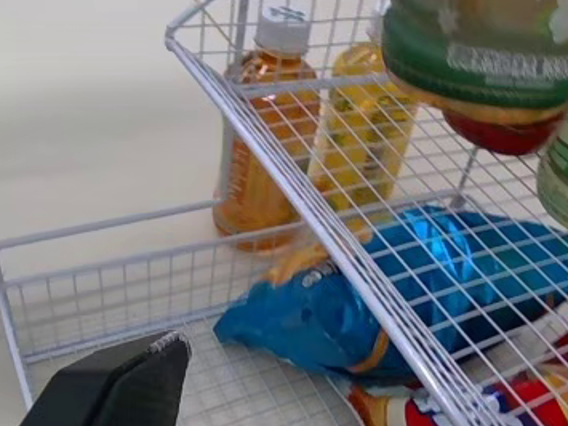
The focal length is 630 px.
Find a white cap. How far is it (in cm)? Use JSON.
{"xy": [282, 32], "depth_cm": 31.9}
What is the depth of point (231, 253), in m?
0.396
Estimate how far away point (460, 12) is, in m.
0.181
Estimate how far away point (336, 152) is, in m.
0.386
